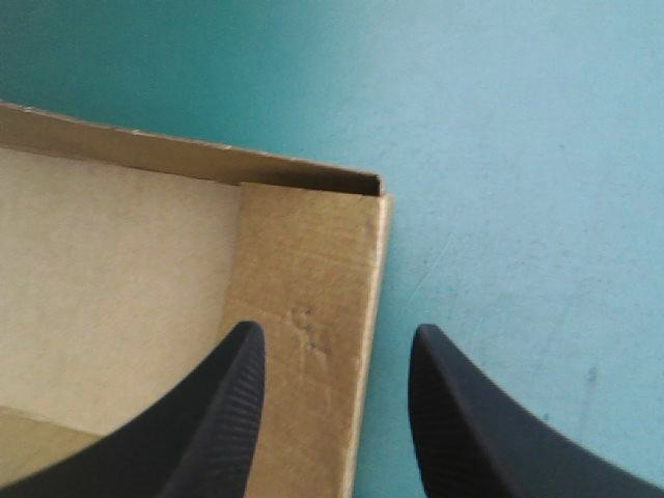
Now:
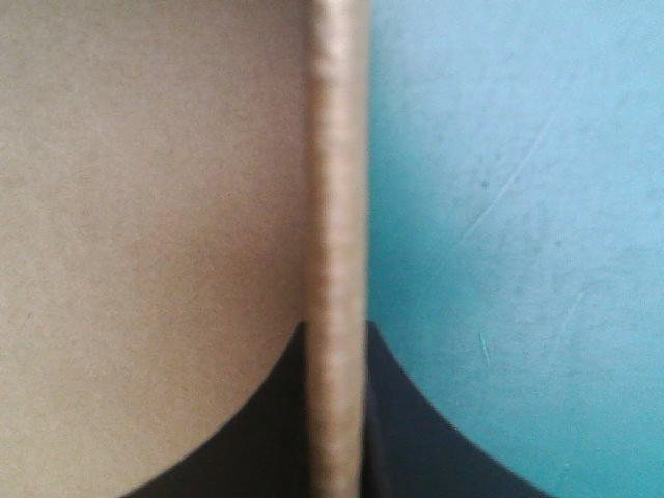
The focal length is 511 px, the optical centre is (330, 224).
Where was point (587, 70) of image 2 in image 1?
[469, 207]
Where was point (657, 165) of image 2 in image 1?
[508, 251]
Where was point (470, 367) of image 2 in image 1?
hidden
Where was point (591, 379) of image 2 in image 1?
[492, 368]
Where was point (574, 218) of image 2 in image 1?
[471, 278]
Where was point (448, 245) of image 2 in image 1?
[409, 294]
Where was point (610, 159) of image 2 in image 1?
[485, 249]
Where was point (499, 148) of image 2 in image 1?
[431, 244]
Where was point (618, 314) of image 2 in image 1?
[501, 330]
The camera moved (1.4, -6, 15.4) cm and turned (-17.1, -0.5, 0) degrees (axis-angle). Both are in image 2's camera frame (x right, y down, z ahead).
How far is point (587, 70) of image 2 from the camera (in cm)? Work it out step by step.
In image 1: (469, 207)
Lens distortion: small
With the camera's turn undone = (469, 207) rotated by (17.1, 0.5, 0) degrees = (482, 48)
Disparity in x = 482 - 587 = -105 px
Pixels from centre = 482 - 330 = 152 px
Depth = (focal length * move right - pixels from centre * move ahead) / disparity = (511 * 1.4 - 152 * 15.4) / (-105) = (715.4 - 2340.8) / (-105) = -1625.4 / (-105) = 15.5 cm
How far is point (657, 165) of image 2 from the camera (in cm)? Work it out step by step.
In image 1: (508, 251)
Lens distortion: small
With the camera's turn undone = (508, 251) rotated by (17.1, 0.5, 0) degrees = (518, 96)
Disparity in x = 518 - 657 = -139 px
Pixels from centre = 518 - 330 = 188 px
Depth = (focal length * move right - pixels from centre * move ahead) / disparity = (511 * 1.4 - 188 * 15.4) / (-139) = (715.4 - 2895.2) / (-139) = -2179.8 / (-139) = 15.7 cm
